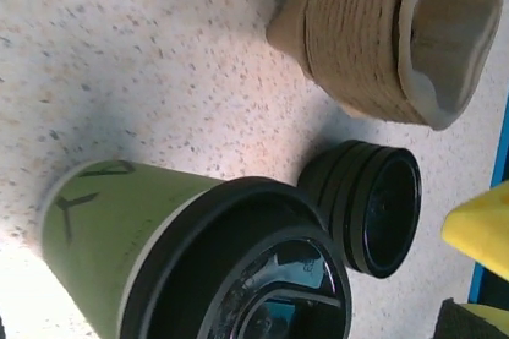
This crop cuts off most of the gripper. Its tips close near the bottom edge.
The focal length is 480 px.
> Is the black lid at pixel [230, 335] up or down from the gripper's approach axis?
down
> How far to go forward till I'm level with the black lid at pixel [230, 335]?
about 3.0cm
